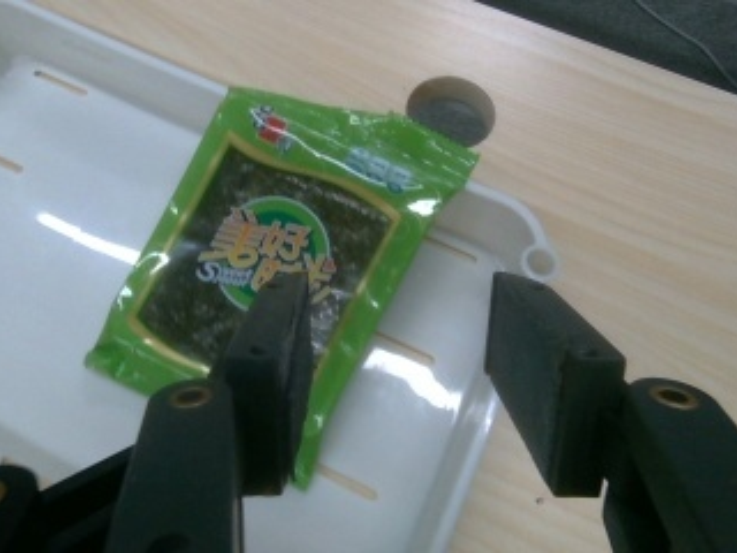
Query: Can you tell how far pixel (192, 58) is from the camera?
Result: Depth: 29.1 centimetres.
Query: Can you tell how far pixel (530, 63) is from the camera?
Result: Depth: 29.8 centimetres.
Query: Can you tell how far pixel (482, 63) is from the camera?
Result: Depth: 29.6 centimetres.
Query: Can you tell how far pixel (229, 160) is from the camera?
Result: Depth: 22.0 centimetres.
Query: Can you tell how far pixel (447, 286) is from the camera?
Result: Depth: 24.5 centimetres.
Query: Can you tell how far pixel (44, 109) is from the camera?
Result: Depth: 27.1 centimetres.
